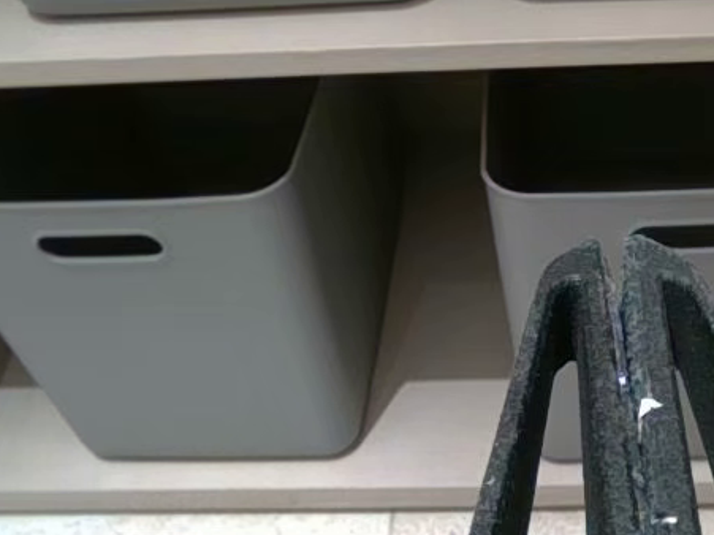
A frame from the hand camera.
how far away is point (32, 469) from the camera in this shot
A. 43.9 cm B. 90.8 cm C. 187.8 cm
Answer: B
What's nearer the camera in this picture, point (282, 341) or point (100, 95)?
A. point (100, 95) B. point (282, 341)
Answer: B
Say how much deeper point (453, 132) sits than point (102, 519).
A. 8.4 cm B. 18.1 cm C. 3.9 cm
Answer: B
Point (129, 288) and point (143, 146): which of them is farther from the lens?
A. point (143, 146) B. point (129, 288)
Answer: A
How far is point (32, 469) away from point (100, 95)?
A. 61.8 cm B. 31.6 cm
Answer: B
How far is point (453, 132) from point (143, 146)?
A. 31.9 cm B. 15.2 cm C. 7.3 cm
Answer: A
